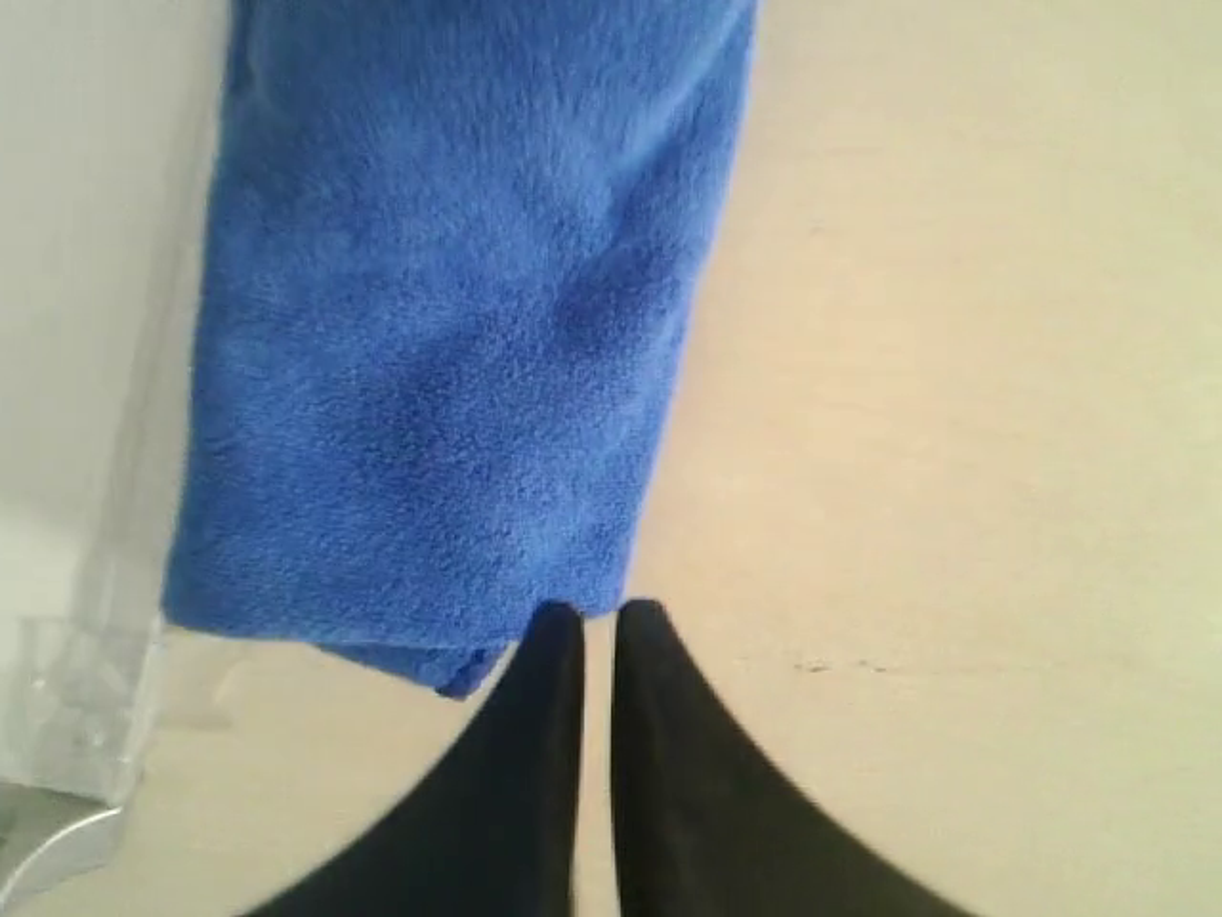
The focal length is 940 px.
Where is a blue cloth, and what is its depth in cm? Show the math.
Location: (464, 209)
Opposite edges: (204, 298), (679, 357)
Size in pixels = sqrt((679 - 204)^2 + (357 - 298)^2) = 479 px
Real size: about 8.2 cm
Distance = focal length * real size / size in pixels = 940 * 8.2 / 479 = 16.1 cm
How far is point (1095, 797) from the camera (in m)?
0.232
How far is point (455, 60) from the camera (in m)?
0.136
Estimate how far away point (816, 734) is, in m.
0.220
